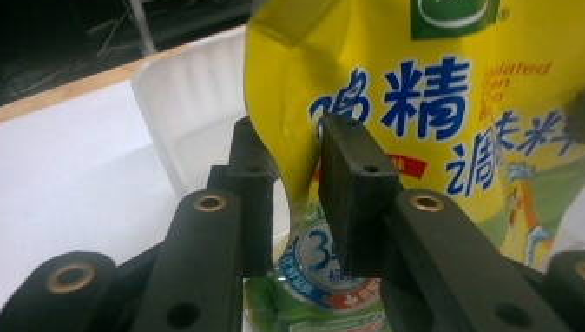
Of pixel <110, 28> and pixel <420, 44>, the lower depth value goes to pixel <420, 44>.
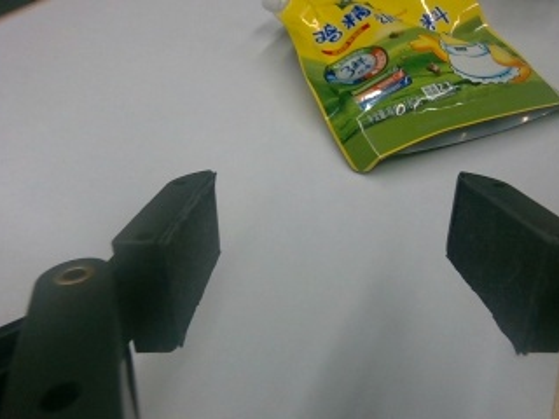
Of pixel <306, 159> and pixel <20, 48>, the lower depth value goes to pixel <306, 159>.
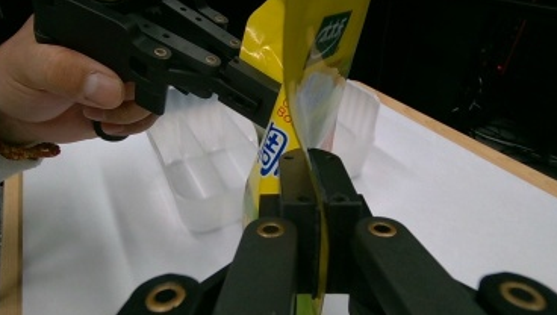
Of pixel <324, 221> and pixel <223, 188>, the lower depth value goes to pixel <324, 221>.
